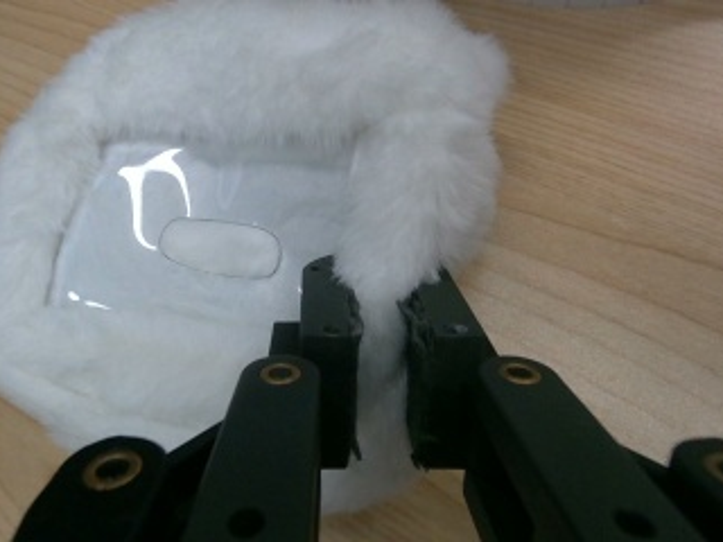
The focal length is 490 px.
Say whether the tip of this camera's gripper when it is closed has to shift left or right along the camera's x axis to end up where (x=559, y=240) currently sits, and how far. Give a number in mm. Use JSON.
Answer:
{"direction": "right", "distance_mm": 48}

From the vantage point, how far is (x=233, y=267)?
118mm

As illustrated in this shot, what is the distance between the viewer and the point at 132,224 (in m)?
0.130

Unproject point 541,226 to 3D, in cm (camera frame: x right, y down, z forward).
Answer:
(4.6, -1.1, 12.9)

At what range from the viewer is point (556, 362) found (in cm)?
11.7

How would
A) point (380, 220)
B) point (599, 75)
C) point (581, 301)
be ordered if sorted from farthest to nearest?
point (599, 75) > point (581, 301) > point (380, 220)

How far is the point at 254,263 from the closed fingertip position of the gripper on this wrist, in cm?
2.9

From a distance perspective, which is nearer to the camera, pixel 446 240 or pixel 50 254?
pixel 446 240

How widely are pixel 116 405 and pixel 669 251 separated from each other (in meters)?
0.133

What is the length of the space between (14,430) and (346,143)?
116 millimetres

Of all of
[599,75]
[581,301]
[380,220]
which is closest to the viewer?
[380,220]

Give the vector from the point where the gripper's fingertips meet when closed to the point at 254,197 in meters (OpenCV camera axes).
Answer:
(-0.030, -0.026, 0.014)

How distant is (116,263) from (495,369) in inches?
3.92

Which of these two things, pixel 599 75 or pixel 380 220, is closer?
pixel 380 220

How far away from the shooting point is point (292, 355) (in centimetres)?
8.1

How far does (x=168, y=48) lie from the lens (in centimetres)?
14.1

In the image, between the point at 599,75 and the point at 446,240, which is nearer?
the point at 446,240

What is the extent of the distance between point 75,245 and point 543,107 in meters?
0.136

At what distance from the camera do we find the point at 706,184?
127 millimetres

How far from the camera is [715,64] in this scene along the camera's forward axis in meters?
0.139

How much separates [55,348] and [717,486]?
0.123 m

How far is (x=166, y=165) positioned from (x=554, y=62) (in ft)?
0.383

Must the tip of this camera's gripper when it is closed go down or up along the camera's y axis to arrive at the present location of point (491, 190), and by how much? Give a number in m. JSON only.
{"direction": "up", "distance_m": 0.026}

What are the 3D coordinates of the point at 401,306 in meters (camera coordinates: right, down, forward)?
(0.007, 0.006, 0.090)

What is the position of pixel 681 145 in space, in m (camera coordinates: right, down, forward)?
(0.083, -0.033, 0.132)

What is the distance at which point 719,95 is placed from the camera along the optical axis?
0.135 m

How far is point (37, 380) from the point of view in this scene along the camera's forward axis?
0.109 m
